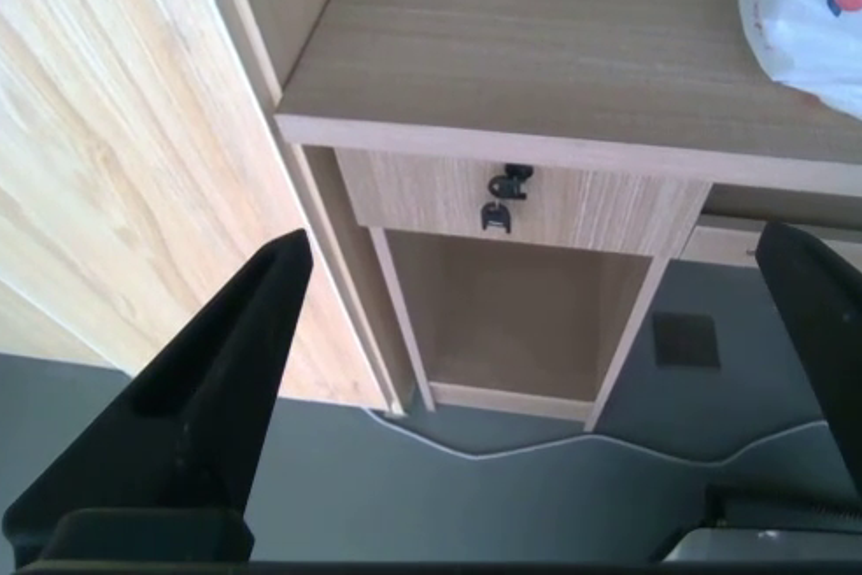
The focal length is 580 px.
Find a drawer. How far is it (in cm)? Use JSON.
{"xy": [421, 195], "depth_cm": 49.1}
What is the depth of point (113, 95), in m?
0.430
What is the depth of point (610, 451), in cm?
97.0
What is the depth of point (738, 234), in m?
0.480
